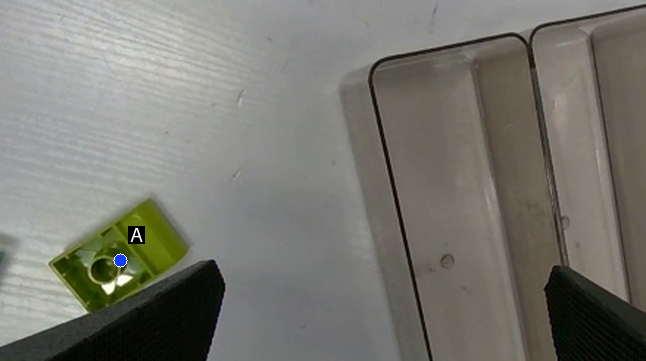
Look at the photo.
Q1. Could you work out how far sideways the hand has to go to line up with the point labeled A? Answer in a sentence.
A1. It's 12.2 centimetres to the left.

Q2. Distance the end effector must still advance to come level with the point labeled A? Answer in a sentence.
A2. That'd be 6.1 centimetres.

